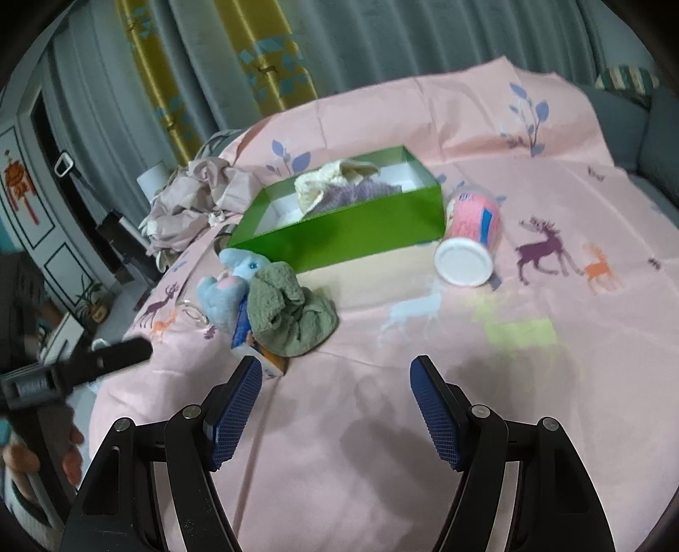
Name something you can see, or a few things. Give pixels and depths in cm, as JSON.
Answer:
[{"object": "pink can", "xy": [470, 238], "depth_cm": 20.3}]

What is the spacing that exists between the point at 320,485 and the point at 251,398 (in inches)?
4.07

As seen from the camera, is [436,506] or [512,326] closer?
[436,506]

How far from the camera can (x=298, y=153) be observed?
549 mm

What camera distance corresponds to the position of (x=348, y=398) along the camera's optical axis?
0.19 metres

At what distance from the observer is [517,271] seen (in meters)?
0.22

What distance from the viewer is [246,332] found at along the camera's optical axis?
0.21m

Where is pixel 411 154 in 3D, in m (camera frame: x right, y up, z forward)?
(0.114, 0.210, 0.353)

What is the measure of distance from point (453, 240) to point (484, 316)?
7.1 cm

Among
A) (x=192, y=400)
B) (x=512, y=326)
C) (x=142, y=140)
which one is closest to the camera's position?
(x=512, y=326)

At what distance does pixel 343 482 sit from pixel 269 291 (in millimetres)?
163

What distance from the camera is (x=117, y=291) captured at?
184.2cm

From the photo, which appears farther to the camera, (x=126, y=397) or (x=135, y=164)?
(x=135, y=164)

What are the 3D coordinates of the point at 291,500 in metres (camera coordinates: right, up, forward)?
(-0.032, -0.147, 0.138)

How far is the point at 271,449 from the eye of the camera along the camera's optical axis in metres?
0.17

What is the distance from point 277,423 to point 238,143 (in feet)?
2.11

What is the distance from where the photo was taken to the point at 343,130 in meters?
0.51

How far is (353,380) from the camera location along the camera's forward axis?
202 mm
